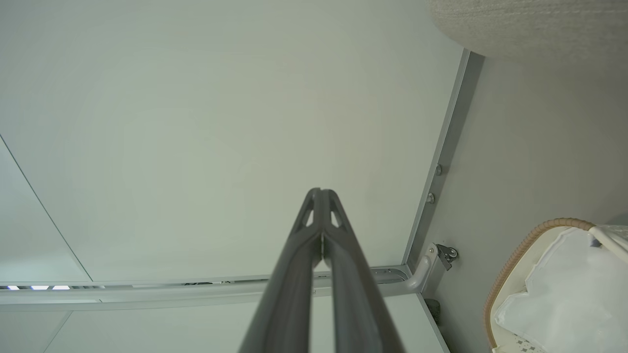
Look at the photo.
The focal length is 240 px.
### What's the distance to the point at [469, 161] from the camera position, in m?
0.655 metres

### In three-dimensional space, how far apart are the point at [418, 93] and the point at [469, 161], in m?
0.242 metres

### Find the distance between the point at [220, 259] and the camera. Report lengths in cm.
81.3 centimetres

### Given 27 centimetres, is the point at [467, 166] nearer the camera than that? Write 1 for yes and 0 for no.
0

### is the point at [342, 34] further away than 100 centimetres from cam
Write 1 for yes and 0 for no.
0

